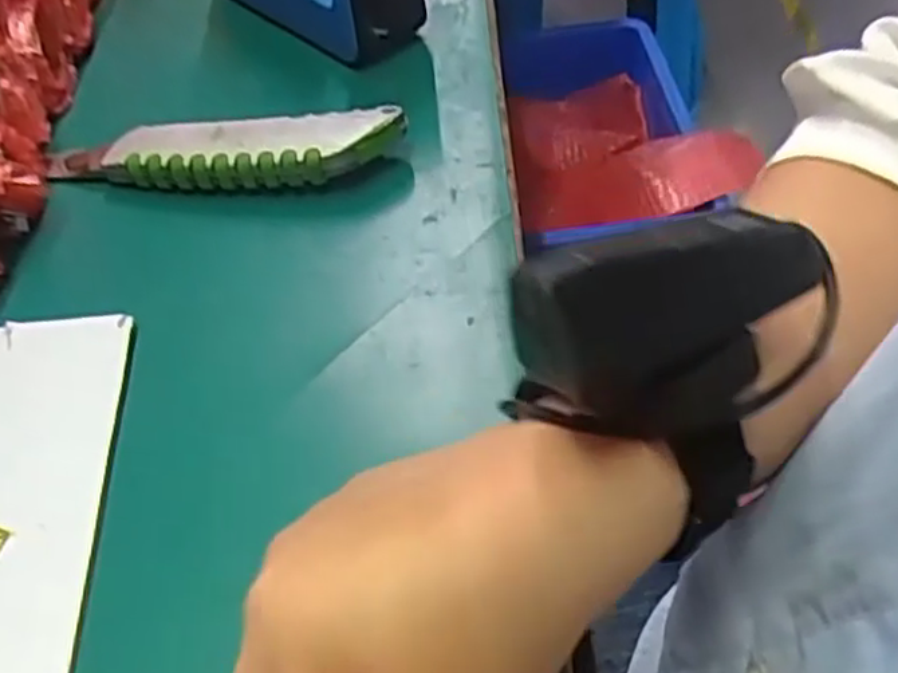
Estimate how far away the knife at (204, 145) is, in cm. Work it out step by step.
Edge pixels: (46, 172), (397, 143)
Real size parallel to the image plane ≈ 15.3 cm
Apparent size = √((397 - 46)² + (172 - 143)²) = 352 px
Focal length ≈ 880 px
Distance = focal length · real size / apparent size = 880 · 15.3 / 352 = 38.2 cm
